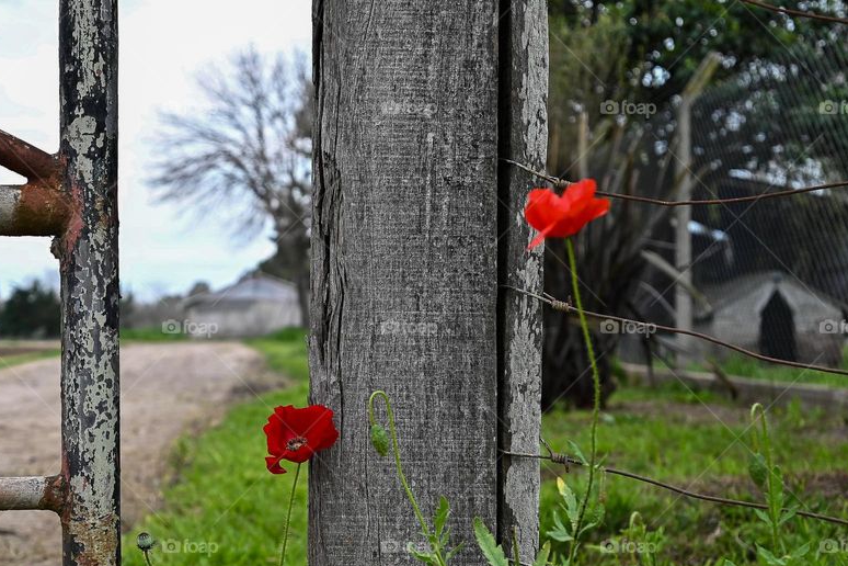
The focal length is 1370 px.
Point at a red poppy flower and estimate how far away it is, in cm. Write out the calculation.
Pixel: (563, 211)
Endpoints: (530, 223), (607, 200)
Size in the image = √((607 − 530)² + (223 − 200)²) = 80 px
True size ≈ 6.3 cm
Distance from the camera = focal length × true size / size in the image = 1370 × 6.3 / 80 = 107.9 cm
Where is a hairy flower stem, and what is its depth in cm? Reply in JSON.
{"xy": [596, 396], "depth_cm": 107.5}
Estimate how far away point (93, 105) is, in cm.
119.8
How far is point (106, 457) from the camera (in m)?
1.214
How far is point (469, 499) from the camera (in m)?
1.183
